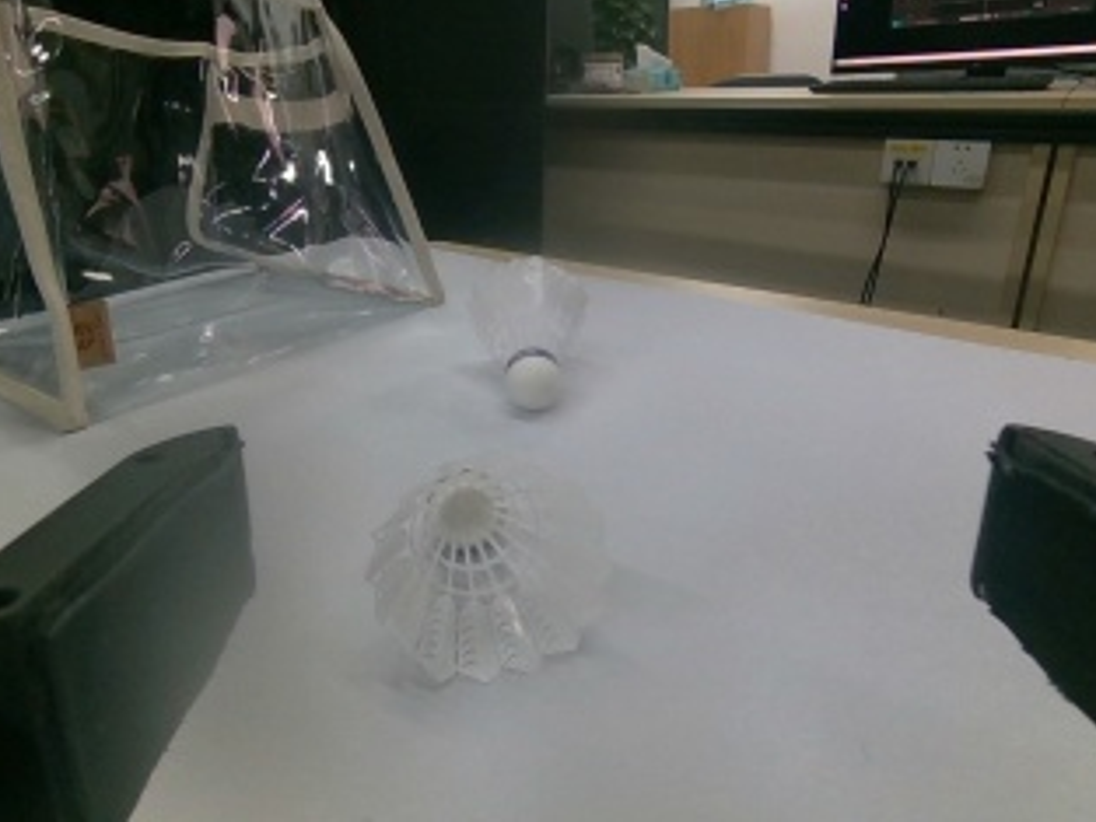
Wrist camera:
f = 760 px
**Question:** For the white shuttlecock seen at (488, 568), is its width over 11 cm? Reply YES or NO.
**Answer:** NO

